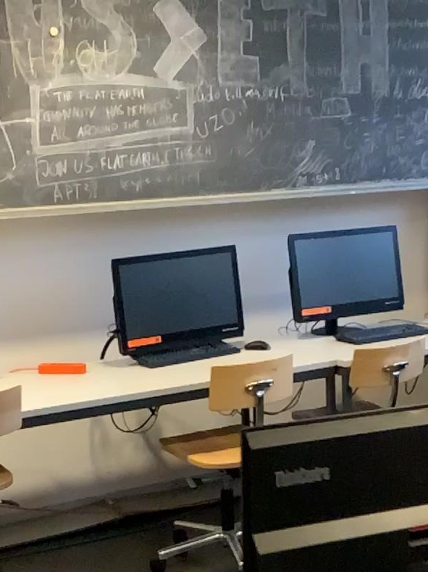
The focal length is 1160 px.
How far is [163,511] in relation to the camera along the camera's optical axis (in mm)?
4898

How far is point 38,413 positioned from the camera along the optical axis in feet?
13.4

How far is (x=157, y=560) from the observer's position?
4.46 m

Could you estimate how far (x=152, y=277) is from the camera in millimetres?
4711

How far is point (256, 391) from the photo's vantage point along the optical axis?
4.19 m

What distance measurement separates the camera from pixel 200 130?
4954mm

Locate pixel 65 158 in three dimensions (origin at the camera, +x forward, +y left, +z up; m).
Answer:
(4.63, 0.59, 0.51)

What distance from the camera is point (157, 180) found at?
191 inches

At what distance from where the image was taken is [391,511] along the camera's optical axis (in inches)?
61.4

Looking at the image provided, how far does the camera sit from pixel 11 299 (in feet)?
15.8

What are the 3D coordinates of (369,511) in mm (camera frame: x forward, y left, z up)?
(1554, -211, -305)
